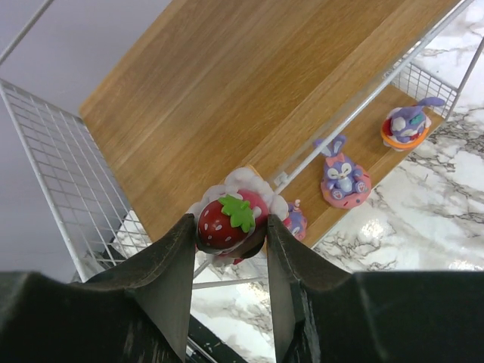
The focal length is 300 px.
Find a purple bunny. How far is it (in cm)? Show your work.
Pixel: (342, 173)
Opposite edges: (324, 176), (352, 162)
Span in pixels = sqrt((352 - 324)**2 + (176 - 162)**2) = 31 px
Physical span ~ 3.8 cm
Distance from the camera = focal length * physical span / span in pixels = 300 * 3.8 / 31 = 36.8 cm
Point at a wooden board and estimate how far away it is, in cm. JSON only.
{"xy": [229, 82], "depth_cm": 21.5}
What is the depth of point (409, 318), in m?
0.03
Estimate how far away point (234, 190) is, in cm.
14.4
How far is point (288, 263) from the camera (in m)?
0.09
